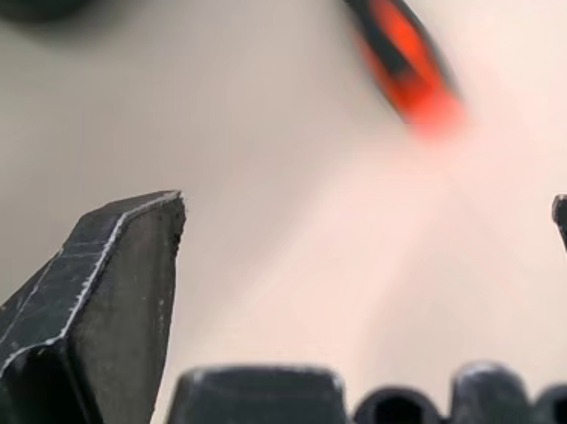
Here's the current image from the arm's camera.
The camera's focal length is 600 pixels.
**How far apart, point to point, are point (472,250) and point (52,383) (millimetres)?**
about 178 millimetres

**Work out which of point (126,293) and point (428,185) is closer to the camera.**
point (126,293)

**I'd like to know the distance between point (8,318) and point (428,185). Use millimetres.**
about 183 millimetres

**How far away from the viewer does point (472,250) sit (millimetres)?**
about 215 millimetres

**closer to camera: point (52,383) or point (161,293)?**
point (52,383)

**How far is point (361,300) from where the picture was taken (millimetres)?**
about 210 millimetres

